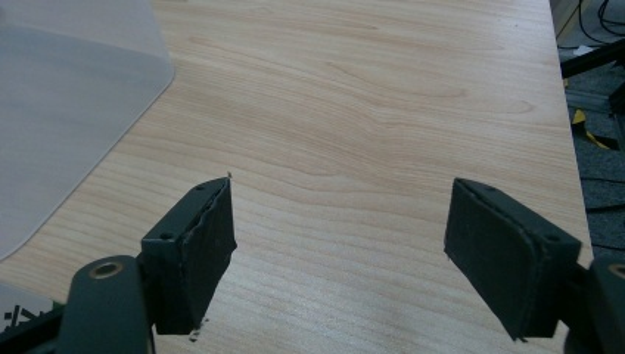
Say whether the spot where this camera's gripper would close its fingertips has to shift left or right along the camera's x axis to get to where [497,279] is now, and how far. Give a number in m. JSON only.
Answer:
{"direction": "right", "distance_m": 0.036}

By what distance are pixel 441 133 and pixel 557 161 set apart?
2.55 inches

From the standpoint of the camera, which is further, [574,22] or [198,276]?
[574,22]

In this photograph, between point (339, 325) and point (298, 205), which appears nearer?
point (339, 325)

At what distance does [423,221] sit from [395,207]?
15 millimetres

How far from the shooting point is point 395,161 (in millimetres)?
182

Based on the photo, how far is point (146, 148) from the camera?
0.192 meters

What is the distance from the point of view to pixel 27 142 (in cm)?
17.8

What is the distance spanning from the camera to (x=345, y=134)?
0.640ft

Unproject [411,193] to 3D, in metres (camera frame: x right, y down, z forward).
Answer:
(0.053, 0.009, 0.170)

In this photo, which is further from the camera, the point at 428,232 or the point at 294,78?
the point at 294,78

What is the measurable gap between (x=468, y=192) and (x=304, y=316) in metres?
0.086

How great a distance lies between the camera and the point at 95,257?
6.01 inches

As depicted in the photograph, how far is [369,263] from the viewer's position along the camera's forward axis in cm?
14.9

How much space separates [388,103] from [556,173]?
4.03 inches

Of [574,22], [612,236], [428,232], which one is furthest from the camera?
[574,22]

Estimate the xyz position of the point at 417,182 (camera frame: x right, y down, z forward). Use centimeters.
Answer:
(5.8, 0.3, 17.4)

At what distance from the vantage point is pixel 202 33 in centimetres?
26.3

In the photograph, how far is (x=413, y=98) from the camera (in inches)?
8.38

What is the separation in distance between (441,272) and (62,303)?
17.0 centimetres

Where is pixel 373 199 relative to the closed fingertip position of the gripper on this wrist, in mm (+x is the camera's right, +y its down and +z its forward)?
(24, 6, 56)

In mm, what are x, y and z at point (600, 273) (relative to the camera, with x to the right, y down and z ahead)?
(55, 18, 60)

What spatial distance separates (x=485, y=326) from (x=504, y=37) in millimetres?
224

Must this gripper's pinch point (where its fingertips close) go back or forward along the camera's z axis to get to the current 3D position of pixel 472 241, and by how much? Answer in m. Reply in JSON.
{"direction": "back", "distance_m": 0.025}

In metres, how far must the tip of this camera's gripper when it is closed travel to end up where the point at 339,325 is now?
0.060

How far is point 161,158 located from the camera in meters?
0.187

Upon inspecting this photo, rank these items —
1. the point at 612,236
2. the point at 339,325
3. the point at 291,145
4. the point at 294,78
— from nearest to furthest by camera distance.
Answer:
the point at 339,325 → the point at 291,145 → the point at 294,78 → the point at 612,236
